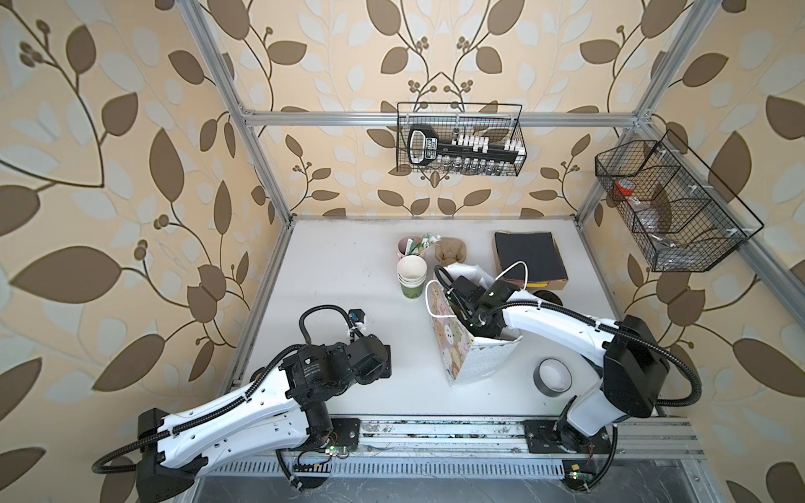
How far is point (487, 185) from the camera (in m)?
1.142
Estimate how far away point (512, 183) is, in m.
1.137
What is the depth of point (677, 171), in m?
0.763
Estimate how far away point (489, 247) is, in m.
1.135
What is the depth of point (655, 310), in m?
0.890
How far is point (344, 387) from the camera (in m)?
0.549
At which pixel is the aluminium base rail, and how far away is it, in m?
(512, 432), 0.769 m
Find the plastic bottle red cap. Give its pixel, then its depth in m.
(643, 208), 0.703 m
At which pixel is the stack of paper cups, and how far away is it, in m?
(411, 271), 0.967 m
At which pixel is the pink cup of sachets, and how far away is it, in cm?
(407, 245), 90.0 cm
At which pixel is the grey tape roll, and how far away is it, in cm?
(538, 384), 80.8 cm
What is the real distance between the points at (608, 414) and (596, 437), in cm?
27.8
